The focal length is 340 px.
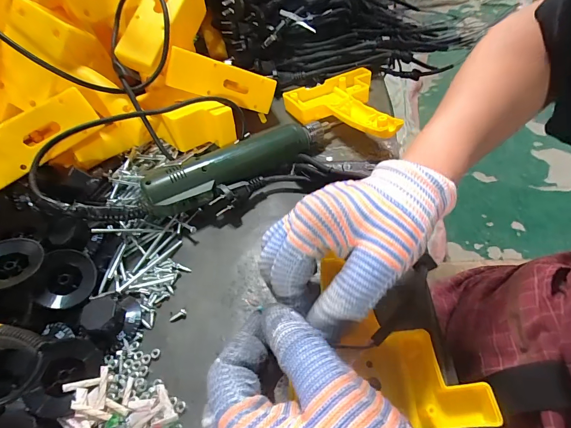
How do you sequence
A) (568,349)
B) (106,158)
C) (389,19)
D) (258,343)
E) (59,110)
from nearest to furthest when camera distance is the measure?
(258,343)
(568,349)
(59,110)
(106,158)
(389,19)

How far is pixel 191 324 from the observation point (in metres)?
0.277

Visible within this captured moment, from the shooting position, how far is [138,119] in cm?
34.1

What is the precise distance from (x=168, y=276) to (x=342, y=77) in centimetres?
35.1

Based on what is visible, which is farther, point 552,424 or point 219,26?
point 219,26

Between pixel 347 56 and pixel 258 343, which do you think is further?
pixel 347 56

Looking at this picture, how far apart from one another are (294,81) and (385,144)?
0.173 metres

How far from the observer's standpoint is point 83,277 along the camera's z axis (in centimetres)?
29.3

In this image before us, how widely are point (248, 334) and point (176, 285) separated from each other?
15.0 centimetres

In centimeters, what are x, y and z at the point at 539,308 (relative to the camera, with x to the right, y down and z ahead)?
(21.4, 7.9, 28.2)

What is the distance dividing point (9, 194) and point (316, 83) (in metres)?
0.391

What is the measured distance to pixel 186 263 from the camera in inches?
12.37

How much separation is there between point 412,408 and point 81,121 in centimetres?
36.7

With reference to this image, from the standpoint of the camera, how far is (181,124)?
0.367 metres

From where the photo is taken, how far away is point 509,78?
246 mm

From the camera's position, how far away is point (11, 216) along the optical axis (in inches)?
12.33

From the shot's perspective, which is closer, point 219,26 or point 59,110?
point 59,110

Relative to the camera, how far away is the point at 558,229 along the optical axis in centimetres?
117.1

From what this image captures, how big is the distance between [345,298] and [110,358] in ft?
0.651

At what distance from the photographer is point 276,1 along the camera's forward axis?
0.481 m

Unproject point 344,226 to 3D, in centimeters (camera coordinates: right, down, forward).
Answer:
(3.2, 0.7, 18.4)

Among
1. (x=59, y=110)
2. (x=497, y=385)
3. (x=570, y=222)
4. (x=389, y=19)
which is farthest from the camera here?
(x=570, y=222)

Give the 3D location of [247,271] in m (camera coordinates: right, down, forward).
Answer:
(-0.034, 0.052, 0.303)
